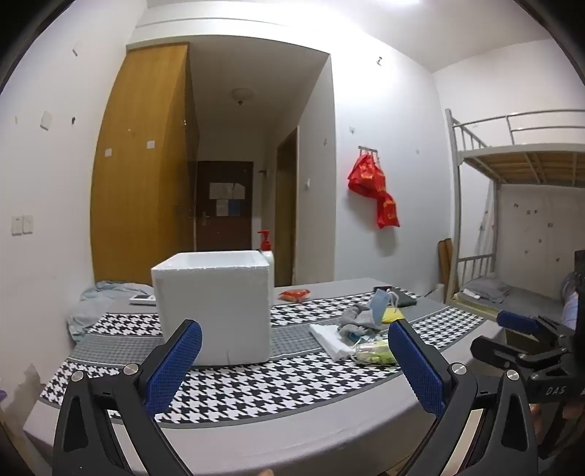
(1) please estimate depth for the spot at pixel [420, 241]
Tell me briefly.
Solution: Around 2.00 m.
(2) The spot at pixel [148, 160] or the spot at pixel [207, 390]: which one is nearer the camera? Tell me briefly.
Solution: The spot at pixel [207, 390], it seems.
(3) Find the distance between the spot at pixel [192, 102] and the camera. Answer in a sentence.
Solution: The spot at pixel [192, 102] sits about 2.09 m away.
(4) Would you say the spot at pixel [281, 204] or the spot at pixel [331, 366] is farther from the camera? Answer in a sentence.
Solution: The spot at pixel [281, 204] is the more distant one.
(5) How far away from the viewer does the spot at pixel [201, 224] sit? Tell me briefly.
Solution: 3.77 m, roughly.
